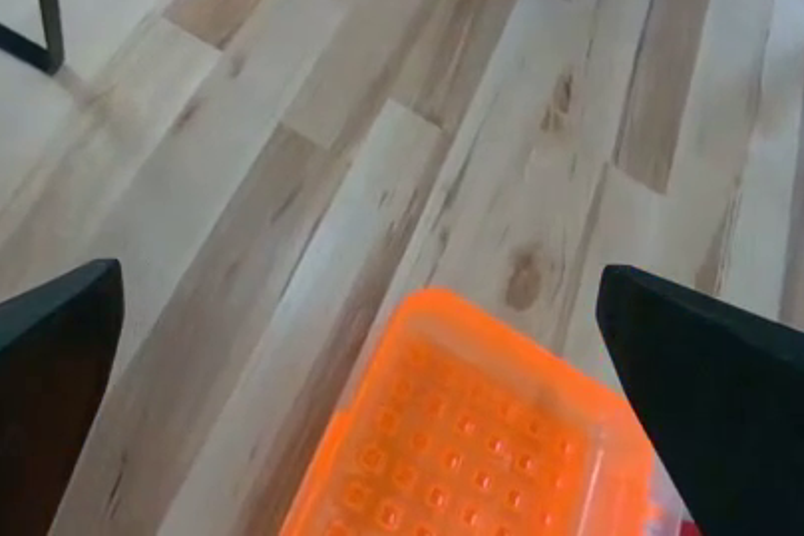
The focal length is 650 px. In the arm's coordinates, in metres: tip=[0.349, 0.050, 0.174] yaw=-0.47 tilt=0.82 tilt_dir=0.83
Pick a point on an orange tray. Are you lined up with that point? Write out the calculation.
Orange tray: pixel (482, 445)
Where the gripper would land if lowered vertically: (225, 406)
Error right in the image: about 0.118 m
Error up in the image: about -0.014 m
Image right, in the arm's axes = (cos(yaw), sin(yaw)) = (cos(-0.47), sin(-0.47)) = (0.892, -0.453)
Image up, in the arm's axes = (-sin(yaw), cos(yaw)) = (0.453, 0.892)
Move = error right * image right + error up * image up = 0.118 * (0.892, -0.453) + (-0.014) * (0.453, 0.892) = (0.099, -0.066) m
New position = tip + move = (0.349, 0.050) + (0.099, -0.066) = (0.448, -0.016) m
Distance to move = sqrt(0.099^2 + (-0.066)^2) = 0.119 m
Lined up (within 0.02 m)? 0.119 >= 0.02, so no
